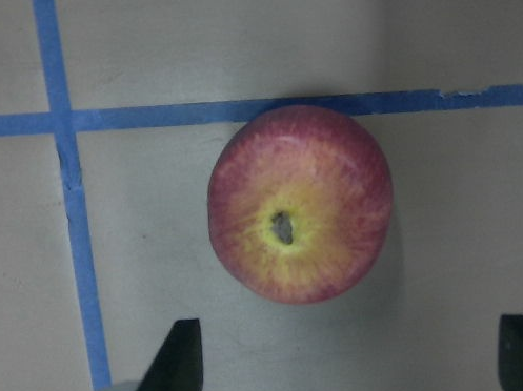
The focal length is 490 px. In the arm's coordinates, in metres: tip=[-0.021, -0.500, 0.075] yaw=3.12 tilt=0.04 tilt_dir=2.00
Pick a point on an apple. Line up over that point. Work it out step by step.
Apple: at (299, 205)
Where the gripper would land: (341, 298)
Offset right in the picture ≈ -0.015 m
Offset up in the picture ≈ 0.037 m
Picture right, in the arm's axes = (cos(yaw), sin(yaw)) = (cos(3.12), sin(3.12)) = (-1.000, 0.022)
Picture up, in the arm's axes = (-sin(yaw), cos(yaw)) = (-0.022, -1.000)
Move = offset right × picture right + offset up × picture up = -0.015 × (-1.000, 0.022) + 0.037 × (-0.022, -1.000) = (0.014, -0.037) m
Target = tip + move = (-0.021, -0.500) + (0.014, -0.037) = (-0.007, -0.537) m
Distance to move = √(0.014² + (-0.037)²) = 0.040 m
Already lined up (within 0.02 m)? 0.040 ≥ 0.02, so no
